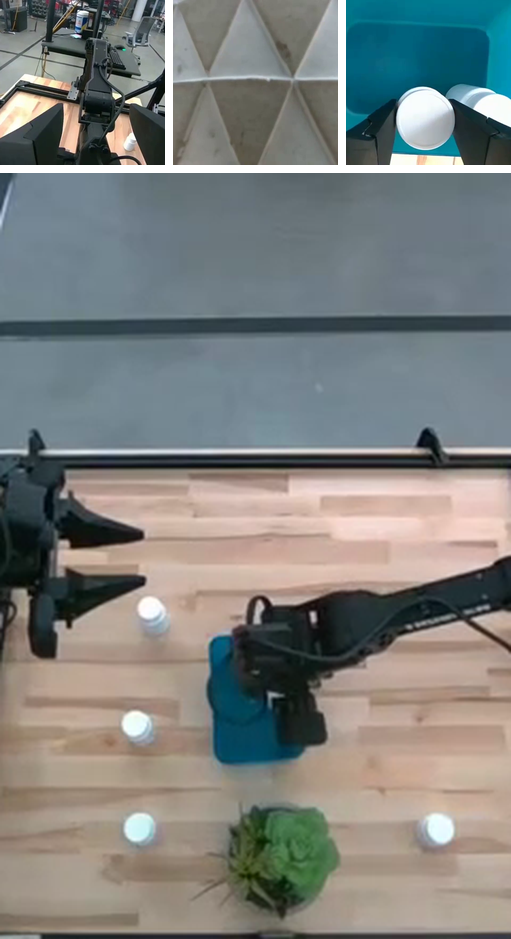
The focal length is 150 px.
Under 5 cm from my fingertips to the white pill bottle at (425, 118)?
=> Yes
